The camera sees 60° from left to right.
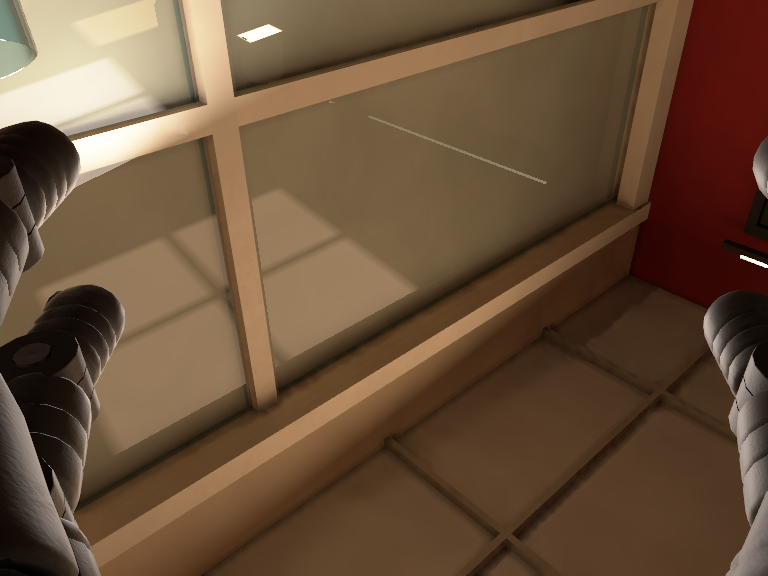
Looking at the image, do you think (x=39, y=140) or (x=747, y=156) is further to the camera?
(x=747, y=156)

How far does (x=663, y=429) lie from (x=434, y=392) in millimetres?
1094

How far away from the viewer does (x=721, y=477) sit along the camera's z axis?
9.572 ft

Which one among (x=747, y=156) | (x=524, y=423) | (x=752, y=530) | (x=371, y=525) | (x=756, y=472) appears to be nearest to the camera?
(x=752, y=530)

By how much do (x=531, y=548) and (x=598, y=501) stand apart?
39.2 cm

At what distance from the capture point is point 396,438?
313.5 centimetres

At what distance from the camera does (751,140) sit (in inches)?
133.32

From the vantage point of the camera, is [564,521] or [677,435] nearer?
[564,521]

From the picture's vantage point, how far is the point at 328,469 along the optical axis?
286.3 centimetres

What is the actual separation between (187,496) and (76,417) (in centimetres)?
214.6

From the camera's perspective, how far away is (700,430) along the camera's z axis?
3147 mm

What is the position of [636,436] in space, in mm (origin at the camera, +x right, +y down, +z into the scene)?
(1182, 695, 3122)

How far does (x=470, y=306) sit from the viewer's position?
9.322 feet

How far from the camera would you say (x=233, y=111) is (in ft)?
5.83

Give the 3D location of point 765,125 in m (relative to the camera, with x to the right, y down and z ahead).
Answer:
(1.893, -0.806, 3.310)

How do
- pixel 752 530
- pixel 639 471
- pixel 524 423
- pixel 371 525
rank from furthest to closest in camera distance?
pixel 524 423, pixel 639 471, pixel 371 525, pixel 752 530

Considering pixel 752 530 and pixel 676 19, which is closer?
pixel 752 530

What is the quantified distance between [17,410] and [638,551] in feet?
9.66

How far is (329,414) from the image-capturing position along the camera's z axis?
95.28 inches

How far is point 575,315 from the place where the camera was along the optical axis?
3.91m

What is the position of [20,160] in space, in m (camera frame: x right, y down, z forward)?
(-0.061, -0.022, 0.112)

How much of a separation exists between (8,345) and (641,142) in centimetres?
357.8

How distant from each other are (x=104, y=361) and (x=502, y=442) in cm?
310.9
